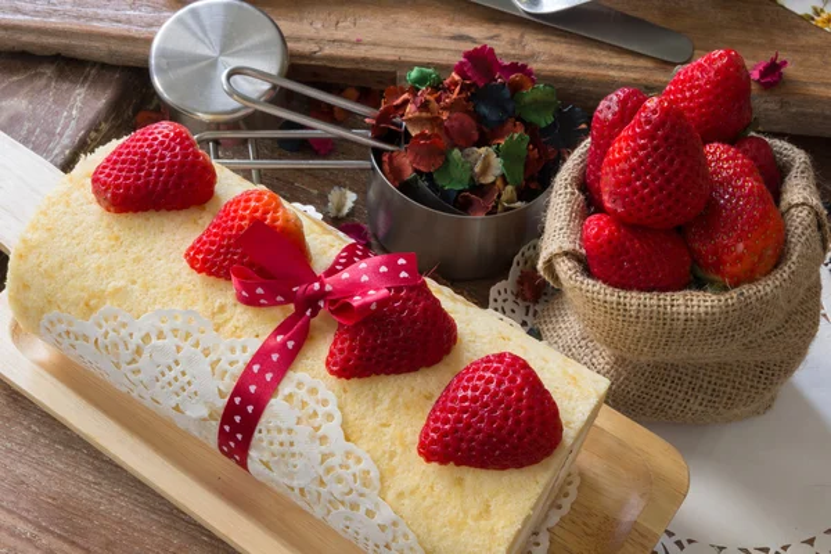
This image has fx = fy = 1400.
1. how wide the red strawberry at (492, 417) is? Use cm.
3.4 centimeters
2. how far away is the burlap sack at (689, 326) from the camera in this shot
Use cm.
45.8 centimeters
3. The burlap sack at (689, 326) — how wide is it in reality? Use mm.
103 millimeters
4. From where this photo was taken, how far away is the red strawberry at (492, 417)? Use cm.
42.5 centimeters
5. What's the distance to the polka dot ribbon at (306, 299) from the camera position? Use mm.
451 millimeters
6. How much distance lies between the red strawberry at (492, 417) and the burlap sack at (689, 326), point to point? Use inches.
3.1 inches
